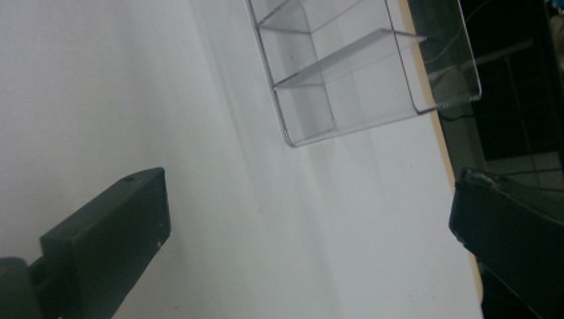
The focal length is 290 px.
The photo places the surface at (350, 130) at a depth of 16 cm.
In this image, the depth of the surface at (69, 55) is roughly 12 cm.
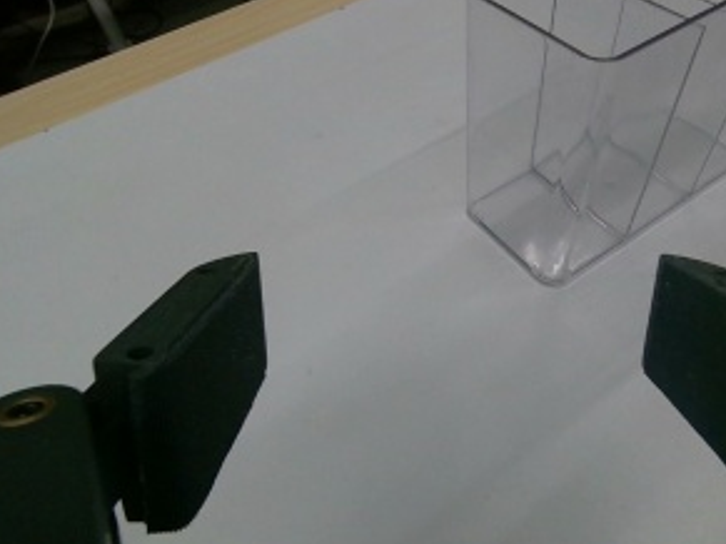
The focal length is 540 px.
The photo places the surface at (173, 410) at a depth of 7 cm.
In this image, the depth of the surface at (153, 403) is roughly 7 cm.
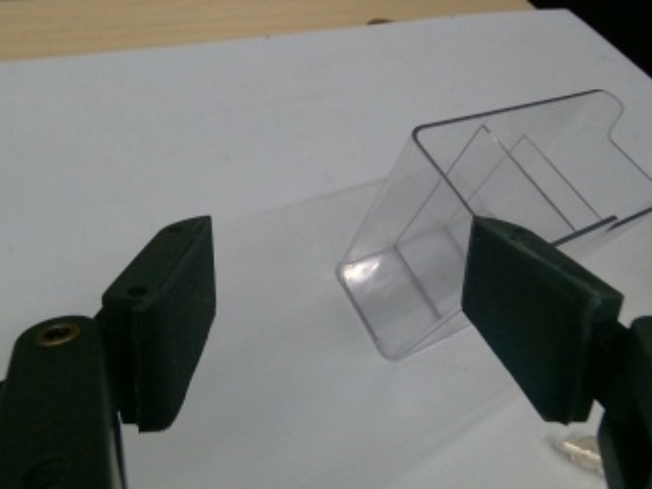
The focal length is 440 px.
The photo places the surface at (33, 216) at a depth of 21 cm.
In this image, the depth of the surface at (253, 367) is roughly 20 cm.
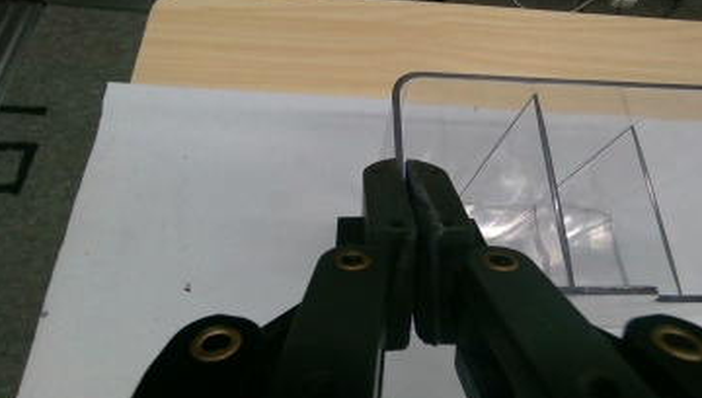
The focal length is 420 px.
The photo places the surface at (182, 240) at a depth of 20 cm.
In this image, the depth of the surface at (375, 65) is roughly 27 cm.
